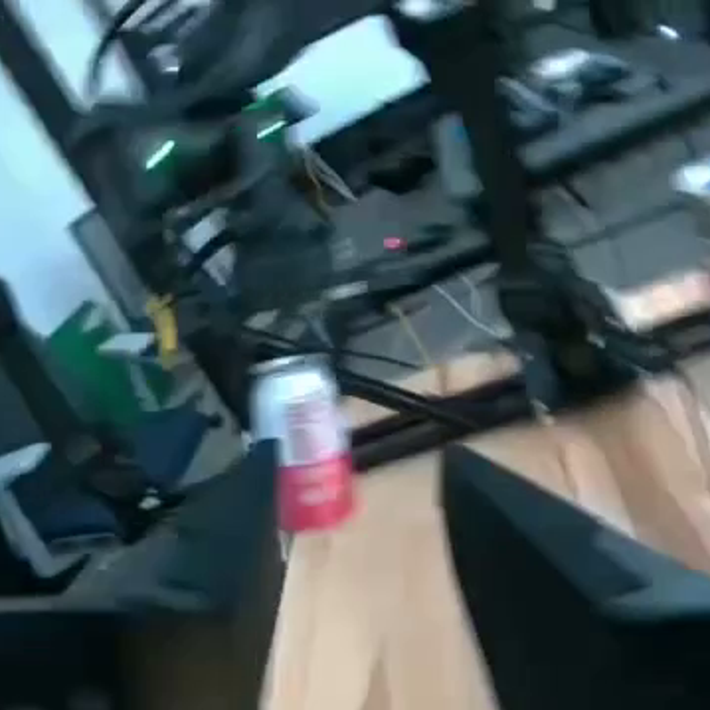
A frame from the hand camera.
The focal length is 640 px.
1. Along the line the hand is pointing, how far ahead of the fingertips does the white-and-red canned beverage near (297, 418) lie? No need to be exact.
31 cm.
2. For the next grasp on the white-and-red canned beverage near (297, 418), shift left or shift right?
Left.
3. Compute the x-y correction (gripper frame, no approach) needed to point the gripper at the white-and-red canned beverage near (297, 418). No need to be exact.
Left by 2 cm, then down by 14 cm.
